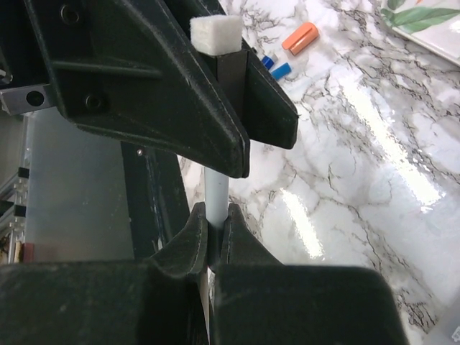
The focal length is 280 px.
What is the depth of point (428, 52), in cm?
27.7
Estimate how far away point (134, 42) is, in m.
0.086
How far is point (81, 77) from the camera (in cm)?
10.4
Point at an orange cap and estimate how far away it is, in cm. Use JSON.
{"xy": [307, 32], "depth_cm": 34.7}
